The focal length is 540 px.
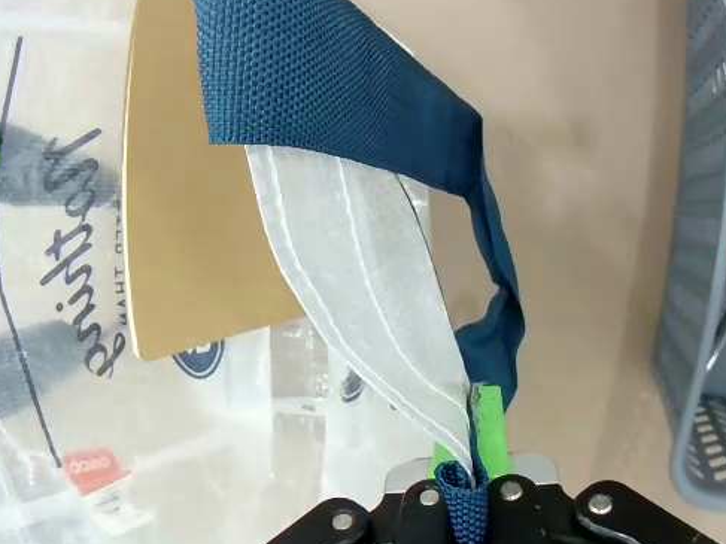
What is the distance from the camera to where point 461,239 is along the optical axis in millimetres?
329

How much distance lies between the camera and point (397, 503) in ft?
0.346

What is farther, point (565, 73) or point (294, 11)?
point (565, 73)

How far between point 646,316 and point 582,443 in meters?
0.087

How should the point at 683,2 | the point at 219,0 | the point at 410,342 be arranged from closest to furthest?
the point at 219,0 → the point at 410,342 → the point at 683,2

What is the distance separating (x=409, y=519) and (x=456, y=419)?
0.097ft

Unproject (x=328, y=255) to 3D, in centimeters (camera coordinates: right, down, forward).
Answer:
(-0.7, -0.3, 10.3)

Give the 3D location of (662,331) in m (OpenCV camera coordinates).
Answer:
(0.163, 0.030, 0.264)

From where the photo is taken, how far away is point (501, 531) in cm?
8.8

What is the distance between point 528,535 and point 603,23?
12.28 inches

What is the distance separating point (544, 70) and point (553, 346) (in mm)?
168

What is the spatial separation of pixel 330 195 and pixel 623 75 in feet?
0.882

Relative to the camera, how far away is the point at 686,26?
0.266m

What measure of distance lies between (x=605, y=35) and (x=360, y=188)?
270mm

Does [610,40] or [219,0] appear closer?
[219,0]

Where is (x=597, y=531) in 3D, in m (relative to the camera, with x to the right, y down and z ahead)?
(0.044, 0.048, 0.087)

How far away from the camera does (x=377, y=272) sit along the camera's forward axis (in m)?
0.111

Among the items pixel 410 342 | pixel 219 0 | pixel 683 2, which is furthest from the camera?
pixel 683 2

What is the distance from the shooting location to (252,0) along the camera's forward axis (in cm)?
8.3

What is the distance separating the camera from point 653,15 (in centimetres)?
27.8

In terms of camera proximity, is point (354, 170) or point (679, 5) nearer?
point (354, 170)

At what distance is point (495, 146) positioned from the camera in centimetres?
32.0

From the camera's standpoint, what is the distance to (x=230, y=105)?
0.086 meters
